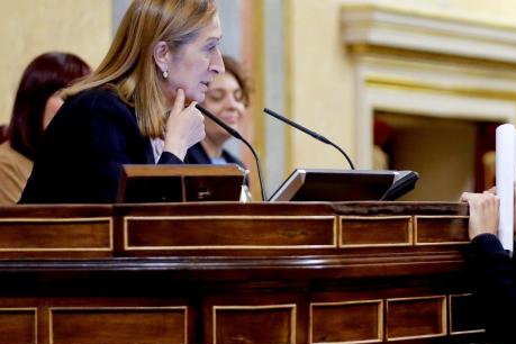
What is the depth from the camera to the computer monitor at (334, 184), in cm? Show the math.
Edge pixels: (280, 185), (416, 184)
Real size across the line of sight ≈ 26.2 cm
Size in pixels = √((416 − 280)² + (185 − 184)²) = 136 px
Focal length ≈ 2850 px
Distance from the camera = focal length × real size ÷ size in pixels = 2850 × 26.2 ÷ 136 = 549.0 cm
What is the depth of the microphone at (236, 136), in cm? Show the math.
Edge pixels: (198, 104), (266, 200)
Real size across the line of sight ≈ 25.1 cm
Size in pixels = √((266 − 198)² + (200 − 104)²) = 118 px
Distance from the camera = focal length × real size ÷ size in pixels = 2850 × 25.1 ÷ 118 = 606.2 cm
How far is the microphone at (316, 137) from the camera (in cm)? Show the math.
Edge pixels: (264, 107), (355, 167)
Real size across the line of sight ≈ 23.7 cm
Size in pixels = √((355 − 264)² + (167 − 107)²) = 109 px
Distance from the camera = focal length × real size ÷ size in pixels = 2850 × 23.7 ÷ 109 = 619.7 cm
